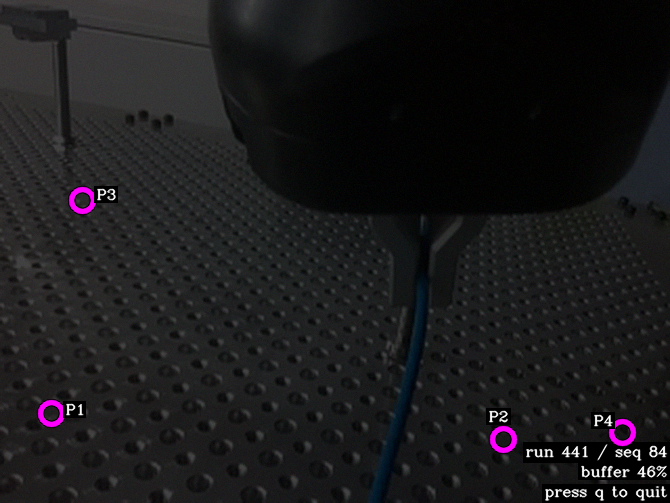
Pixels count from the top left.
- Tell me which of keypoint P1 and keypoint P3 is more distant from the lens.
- Keypoint P3
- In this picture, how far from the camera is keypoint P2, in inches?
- 10.6 inches
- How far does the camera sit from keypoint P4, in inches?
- 11.2 inches
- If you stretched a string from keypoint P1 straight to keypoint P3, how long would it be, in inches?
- 9.8 inches
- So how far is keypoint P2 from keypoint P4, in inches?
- 2.4 inches
